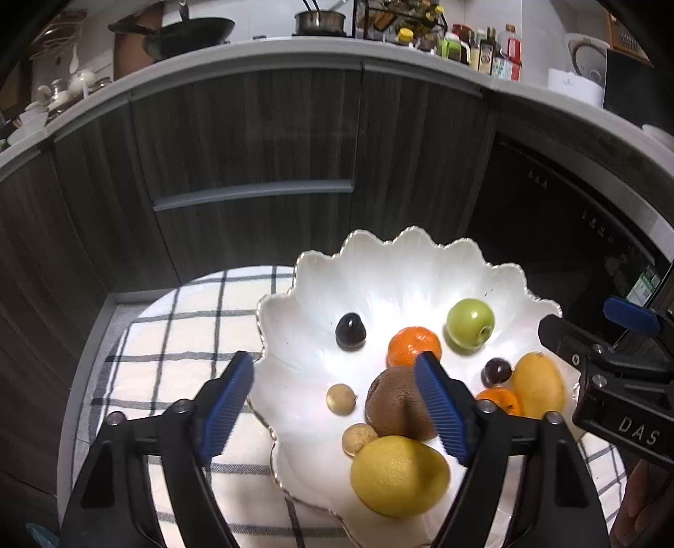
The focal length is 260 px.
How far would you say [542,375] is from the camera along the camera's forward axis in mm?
151

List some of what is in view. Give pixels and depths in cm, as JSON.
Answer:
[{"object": "large yellow lemon", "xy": [397, 474], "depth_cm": 10.9}, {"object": "dark check", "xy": [168, 337], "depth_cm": 23.4}, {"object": "fuzzy brown kiwi", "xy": [394, 404], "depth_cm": 14.7}]

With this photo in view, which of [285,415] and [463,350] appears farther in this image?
[463,350]

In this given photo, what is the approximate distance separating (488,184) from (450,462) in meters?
0.75

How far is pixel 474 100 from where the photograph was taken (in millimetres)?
506

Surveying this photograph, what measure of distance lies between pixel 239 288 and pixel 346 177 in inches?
19.52

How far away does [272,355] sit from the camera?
175 millimetres

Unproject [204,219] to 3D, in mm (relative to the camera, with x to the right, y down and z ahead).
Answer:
(-373, -196, 665)

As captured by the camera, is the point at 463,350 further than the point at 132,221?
No

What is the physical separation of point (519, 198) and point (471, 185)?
0.697 ft

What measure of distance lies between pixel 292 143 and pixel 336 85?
0.19m

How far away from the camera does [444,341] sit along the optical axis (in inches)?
9.48

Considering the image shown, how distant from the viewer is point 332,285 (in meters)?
0.24

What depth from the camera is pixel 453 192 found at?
72.1cm

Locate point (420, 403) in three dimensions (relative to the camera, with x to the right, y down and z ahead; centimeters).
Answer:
(5.5, 7.4, 14.7)

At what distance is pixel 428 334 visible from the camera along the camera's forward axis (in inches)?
7.96

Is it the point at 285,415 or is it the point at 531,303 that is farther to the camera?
the point at 531,303

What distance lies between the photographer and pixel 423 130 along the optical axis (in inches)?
22.61
